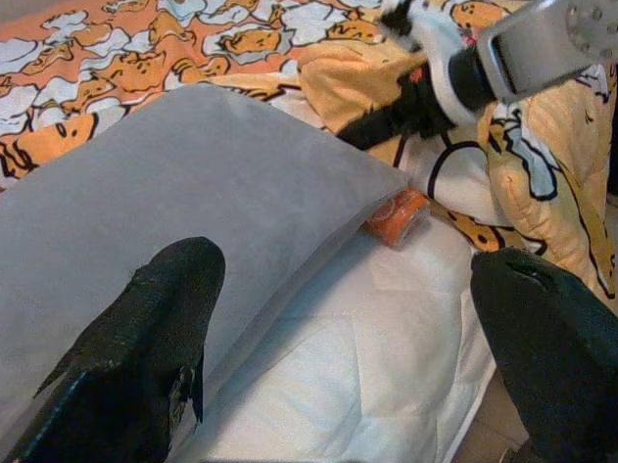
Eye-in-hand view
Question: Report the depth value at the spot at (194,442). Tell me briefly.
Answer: Estimated at 27.9 cm.

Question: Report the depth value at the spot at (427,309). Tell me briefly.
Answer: Estimated at 36.1 cm.

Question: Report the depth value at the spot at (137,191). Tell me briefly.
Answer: Estimated at 25.2 cm.

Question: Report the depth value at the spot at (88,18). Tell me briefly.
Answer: Estimated at 91.1 cm.

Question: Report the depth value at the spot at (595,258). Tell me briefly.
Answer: Estimated at 39.5 cm.

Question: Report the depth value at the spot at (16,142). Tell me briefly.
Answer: Estimated at 47.1 cm.

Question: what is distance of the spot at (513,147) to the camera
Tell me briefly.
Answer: I'd say 36.0 cm.

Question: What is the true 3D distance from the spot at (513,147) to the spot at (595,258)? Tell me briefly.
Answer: My estimate is 15.0 cm.

